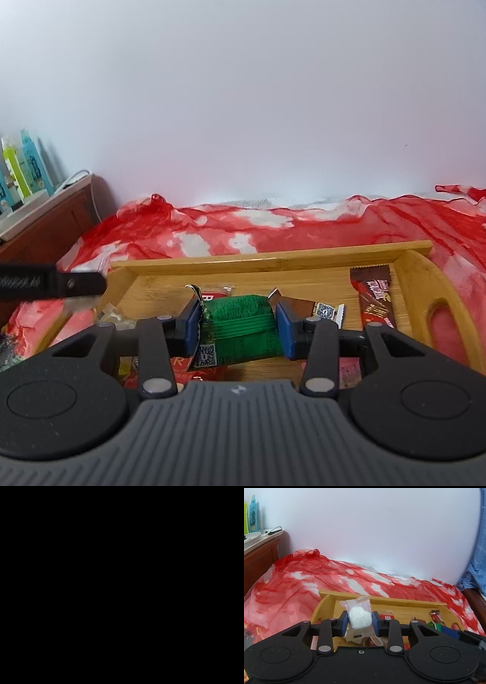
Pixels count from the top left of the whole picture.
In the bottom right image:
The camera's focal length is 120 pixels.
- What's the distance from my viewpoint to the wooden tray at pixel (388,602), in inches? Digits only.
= 11.7
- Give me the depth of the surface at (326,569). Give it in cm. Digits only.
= 40.9
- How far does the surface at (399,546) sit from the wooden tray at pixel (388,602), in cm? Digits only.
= 29.6
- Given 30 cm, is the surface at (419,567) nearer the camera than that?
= No
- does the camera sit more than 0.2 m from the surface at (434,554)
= Yes
